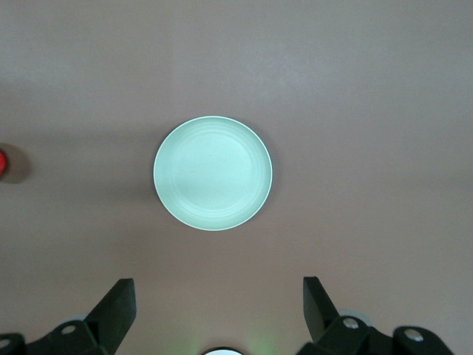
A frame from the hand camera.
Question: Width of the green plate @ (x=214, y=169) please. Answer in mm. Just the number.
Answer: 224

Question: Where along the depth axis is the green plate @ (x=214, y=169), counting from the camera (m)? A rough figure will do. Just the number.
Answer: 0.56

